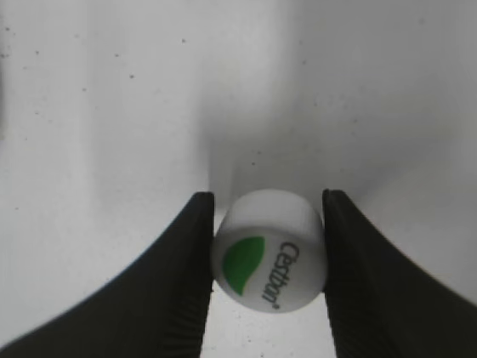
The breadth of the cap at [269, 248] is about 28 millimetres.
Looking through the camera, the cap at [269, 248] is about 103 millimetres away.
